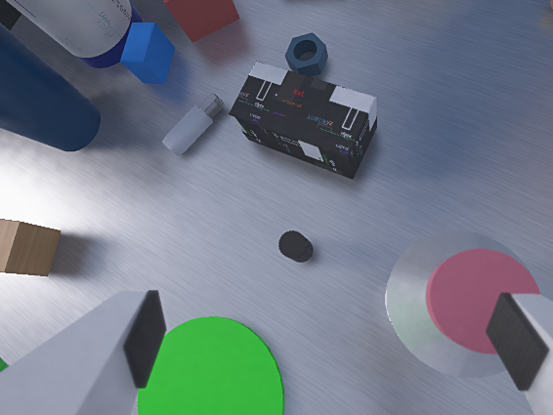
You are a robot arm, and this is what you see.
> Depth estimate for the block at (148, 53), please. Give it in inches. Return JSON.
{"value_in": 11}
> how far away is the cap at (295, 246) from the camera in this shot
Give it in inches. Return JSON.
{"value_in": 9}
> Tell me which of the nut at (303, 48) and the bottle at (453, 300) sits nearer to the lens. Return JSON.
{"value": "bottle"}
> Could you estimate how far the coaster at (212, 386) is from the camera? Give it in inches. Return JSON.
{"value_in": 9}
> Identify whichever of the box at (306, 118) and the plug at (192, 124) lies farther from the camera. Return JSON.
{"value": "plug"}
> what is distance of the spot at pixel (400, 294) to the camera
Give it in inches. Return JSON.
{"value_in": 6}
